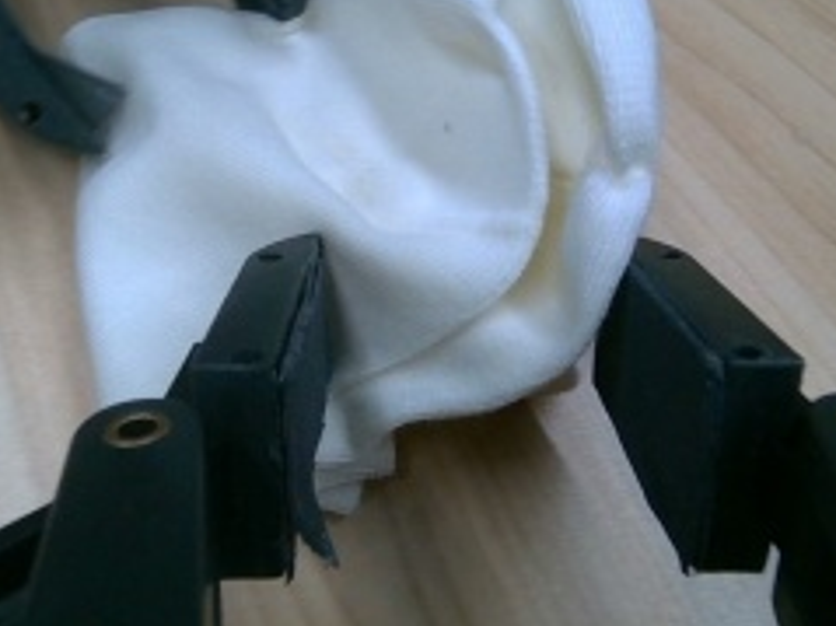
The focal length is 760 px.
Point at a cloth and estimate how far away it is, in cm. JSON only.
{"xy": [393, 169], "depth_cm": 9.9}
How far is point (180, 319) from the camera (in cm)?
9.3
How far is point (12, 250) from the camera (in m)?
0.125
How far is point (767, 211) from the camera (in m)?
0.143
